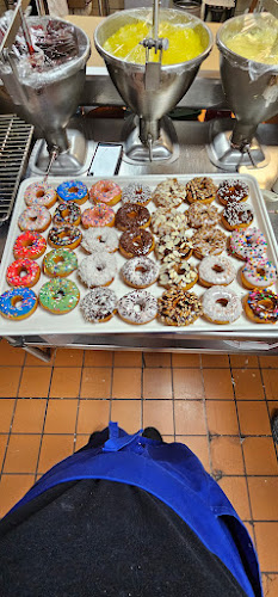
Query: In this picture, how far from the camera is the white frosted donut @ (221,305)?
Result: ~99.7 cm
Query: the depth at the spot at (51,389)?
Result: ~137.8 cm
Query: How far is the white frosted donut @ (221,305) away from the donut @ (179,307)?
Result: ~10.1 cm
